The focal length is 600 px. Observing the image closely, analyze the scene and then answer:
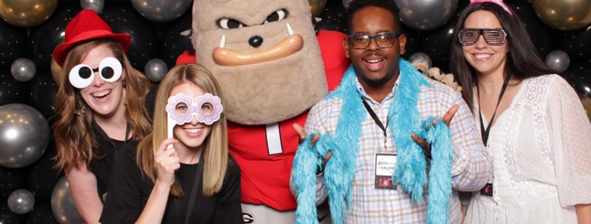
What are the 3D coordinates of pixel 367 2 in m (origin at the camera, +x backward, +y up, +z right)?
(-2.04, 0.38, 0.25)

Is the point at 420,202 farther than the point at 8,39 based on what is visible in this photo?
No

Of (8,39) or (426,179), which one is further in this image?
(8,39)

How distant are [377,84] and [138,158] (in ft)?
2.71

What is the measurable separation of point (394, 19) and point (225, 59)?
0.61 meters

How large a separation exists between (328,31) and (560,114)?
0.99m

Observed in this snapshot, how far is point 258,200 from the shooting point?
2355 mm

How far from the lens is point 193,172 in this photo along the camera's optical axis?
2.00 metres

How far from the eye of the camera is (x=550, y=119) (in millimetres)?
2027

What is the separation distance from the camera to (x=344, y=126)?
6.56 feet

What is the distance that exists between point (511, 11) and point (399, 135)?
2.26ft

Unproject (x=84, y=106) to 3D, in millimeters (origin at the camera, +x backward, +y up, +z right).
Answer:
(-2275, 21, -801)

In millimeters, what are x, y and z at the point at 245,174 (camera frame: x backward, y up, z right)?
(-2369, -247, -200)

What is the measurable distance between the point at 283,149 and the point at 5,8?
1.56 m

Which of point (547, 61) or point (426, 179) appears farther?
point (547, 61)

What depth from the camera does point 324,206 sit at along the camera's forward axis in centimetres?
234

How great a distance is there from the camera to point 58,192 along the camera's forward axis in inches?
114

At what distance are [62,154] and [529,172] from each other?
5.51 ft

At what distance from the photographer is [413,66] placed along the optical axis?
2.16 meters

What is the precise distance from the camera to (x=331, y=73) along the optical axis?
2332mm

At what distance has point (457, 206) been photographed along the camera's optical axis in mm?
2045
